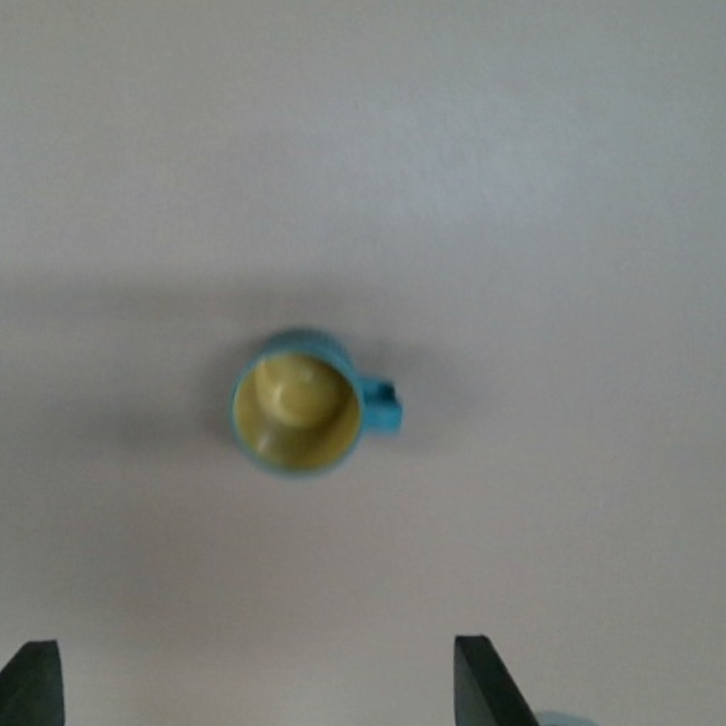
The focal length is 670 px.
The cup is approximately 3.7 inches in width.
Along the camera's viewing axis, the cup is 19.3 inches out.
